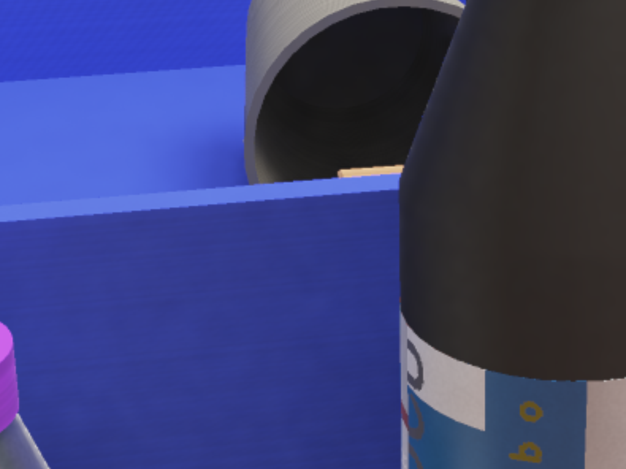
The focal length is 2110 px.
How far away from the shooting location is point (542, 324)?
0.344 meters

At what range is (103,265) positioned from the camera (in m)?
0.406

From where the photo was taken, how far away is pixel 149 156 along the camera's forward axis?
0.732 meters

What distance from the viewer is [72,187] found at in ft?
2.324

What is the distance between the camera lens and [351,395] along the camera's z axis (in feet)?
1.398

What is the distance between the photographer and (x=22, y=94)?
78.9 cm
